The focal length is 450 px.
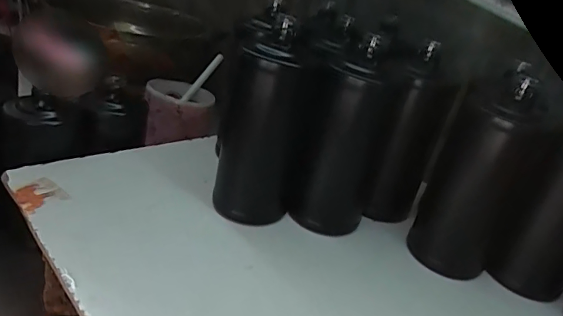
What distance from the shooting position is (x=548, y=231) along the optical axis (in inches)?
16.41

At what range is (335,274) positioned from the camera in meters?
0.46

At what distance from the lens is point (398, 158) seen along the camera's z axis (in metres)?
0.47

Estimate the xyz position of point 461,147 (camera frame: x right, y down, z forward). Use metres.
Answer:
(0.172, -0.010, 0.425)

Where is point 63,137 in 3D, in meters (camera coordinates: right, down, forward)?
(-0.259, -0.024, 0.529)

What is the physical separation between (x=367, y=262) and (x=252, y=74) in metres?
0.22

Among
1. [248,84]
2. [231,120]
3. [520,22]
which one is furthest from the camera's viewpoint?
[520,22]

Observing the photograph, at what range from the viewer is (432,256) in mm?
450

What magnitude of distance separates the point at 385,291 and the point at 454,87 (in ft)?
0.71

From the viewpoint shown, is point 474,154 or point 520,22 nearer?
point 474,154

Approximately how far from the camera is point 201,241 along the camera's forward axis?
0.45 metres

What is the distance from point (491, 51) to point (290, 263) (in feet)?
1.37

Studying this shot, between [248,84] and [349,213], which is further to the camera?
[349,213]

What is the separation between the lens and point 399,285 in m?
0.46

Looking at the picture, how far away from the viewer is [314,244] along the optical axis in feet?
1.49

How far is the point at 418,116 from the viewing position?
1.499 ft

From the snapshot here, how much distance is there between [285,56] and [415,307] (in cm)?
28.0

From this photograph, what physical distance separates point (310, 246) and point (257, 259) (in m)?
0.06

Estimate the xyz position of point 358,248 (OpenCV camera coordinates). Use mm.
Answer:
(78, 93, 456)

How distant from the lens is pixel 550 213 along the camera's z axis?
1.349ft

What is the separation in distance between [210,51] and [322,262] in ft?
1.49

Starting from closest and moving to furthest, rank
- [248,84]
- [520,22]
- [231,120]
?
[248,84], [231,120], [520,22]
